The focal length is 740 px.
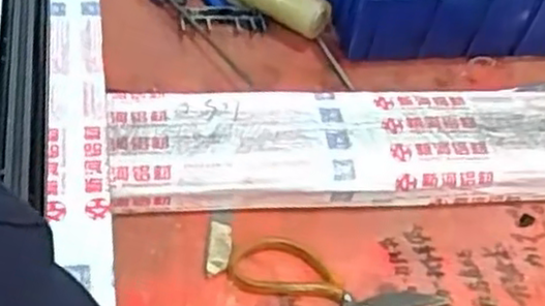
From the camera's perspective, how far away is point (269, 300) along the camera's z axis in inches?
23.26

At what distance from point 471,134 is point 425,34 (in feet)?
0.447

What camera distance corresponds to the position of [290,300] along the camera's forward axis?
0.591 meters

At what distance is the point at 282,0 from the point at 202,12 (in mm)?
87

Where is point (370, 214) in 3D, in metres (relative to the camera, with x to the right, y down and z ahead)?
(0.085, 0.052, 0.651)

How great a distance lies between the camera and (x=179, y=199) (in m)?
0.610

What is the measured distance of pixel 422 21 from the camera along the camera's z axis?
0.733 m

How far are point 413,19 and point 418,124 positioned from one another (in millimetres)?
123

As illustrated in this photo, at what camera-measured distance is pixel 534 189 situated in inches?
26.10

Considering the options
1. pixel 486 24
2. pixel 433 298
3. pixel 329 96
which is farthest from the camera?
pixel 486 24

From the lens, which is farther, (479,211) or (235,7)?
(235,7)

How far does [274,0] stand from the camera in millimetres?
761

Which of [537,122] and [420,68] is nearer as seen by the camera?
[537,122]

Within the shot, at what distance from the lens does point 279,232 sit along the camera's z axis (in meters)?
0.631

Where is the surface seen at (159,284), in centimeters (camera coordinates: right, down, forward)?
(-8.8, 10.2, 58.4)

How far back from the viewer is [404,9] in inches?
27.85

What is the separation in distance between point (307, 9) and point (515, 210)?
27.8 centimetres

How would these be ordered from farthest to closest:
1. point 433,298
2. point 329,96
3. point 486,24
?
point 486,24
point 329,96
point 433,298

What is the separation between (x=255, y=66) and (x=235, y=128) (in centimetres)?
13.4

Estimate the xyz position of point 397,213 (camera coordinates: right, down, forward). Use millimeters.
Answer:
(109, 52, 656)

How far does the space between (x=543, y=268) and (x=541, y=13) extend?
259 millimetres

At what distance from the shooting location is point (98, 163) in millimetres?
565
